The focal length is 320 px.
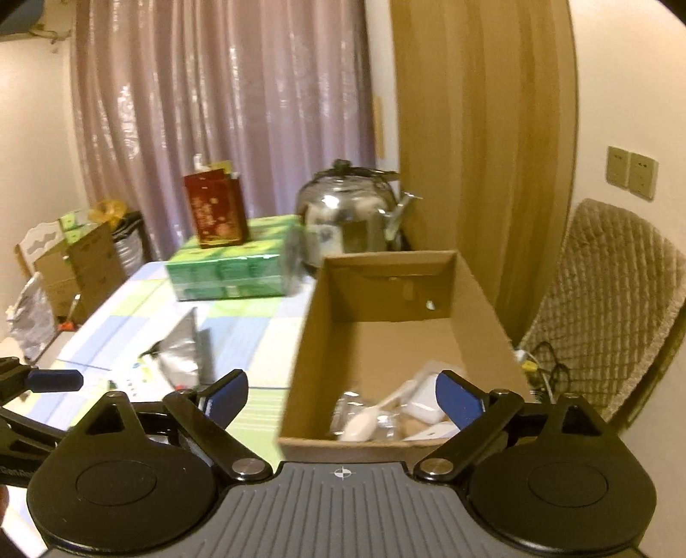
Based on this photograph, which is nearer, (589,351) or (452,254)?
(452,254)

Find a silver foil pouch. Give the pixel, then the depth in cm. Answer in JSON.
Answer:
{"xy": [180, 348], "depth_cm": 44.1}

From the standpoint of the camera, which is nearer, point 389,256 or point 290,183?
point 389,256

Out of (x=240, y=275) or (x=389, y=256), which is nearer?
(x=389, y=256)

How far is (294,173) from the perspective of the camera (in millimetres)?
1496

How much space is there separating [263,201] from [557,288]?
1.38 m

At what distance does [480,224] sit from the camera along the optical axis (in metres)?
0.76

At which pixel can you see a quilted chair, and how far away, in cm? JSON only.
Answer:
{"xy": [608, 309], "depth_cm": 50.3}

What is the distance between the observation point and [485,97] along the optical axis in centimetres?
58.7

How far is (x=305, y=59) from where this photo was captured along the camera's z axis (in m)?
1.19

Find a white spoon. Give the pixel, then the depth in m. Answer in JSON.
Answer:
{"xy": [368, 419], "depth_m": 0.330}

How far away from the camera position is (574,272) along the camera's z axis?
0.63 m

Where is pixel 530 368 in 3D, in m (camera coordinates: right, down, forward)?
(0.496, 0.188, 0.728)

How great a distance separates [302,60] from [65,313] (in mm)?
1568

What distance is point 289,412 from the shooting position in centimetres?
25.8

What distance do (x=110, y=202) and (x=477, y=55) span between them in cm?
178.4

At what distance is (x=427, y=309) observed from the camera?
0.52 m

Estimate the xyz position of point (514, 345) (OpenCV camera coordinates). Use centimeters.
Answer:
(58.2, 16.3, 96.6)

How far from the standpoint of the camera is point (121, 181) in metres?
1.49

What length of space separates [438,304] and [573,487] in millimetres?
493

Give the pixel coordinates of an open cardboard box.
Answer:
[309, 343]
